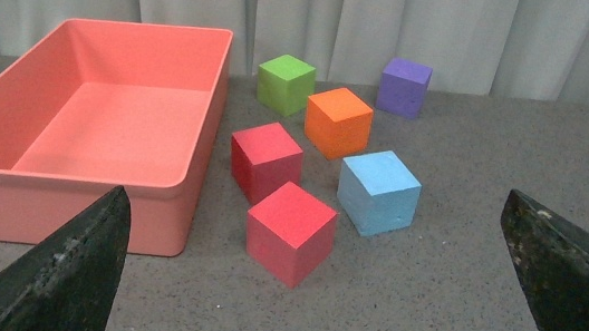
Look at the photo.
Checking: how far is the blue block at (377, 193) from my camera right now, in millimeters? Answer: 428 millimeters
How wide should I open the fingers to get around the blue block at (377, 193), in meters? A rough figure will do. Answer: 0.09 meters
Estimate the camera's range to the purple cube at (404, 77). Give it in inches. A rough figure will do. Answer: 25 inches
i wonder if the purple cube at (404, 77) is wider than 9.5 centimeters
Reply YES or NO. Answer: NO
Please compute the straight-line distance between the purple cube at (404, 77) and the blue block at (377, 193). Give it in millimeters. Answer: 255 millimeters
